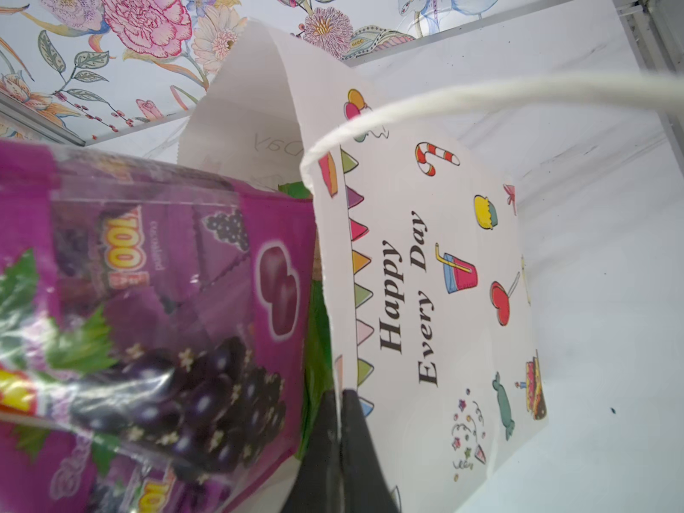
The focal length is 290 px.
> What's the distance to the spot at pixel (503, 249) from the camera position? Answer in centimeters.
Roughly 21.2 centimeters.
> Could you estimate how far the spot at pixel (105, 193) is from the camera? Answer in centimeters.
Somewhere near 7.4 centimeters.
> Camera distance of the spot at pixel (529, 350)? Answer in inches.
The depth is 9.1 inches.
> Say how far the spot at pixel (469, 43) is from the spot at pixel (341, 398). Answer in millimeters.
Approximately 529 millimeters.
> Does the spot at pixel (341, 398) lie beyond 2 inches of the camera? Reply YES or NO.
YES.
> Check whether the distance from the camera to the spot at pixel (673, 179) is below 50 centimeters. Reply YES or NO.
YES.
